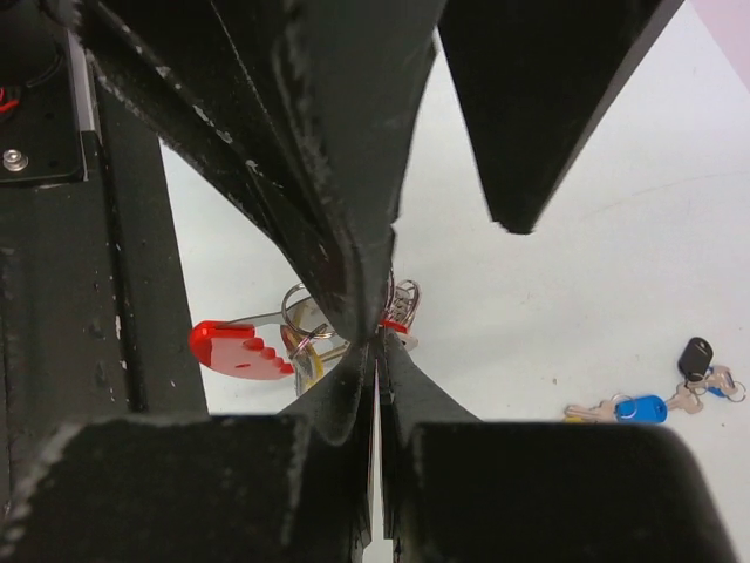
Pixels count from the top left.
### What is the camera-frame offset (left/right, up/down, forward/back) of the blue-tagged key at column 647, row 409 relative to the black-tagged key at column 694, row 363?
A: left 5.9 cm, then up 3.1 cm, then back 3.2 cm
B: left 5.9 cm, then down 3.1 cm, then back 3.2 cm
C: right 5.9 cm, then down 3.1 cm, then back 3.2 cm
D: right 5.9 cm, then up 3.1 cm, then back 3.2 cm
B

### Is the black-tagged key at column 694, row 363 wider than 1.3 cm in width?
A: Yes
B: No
A

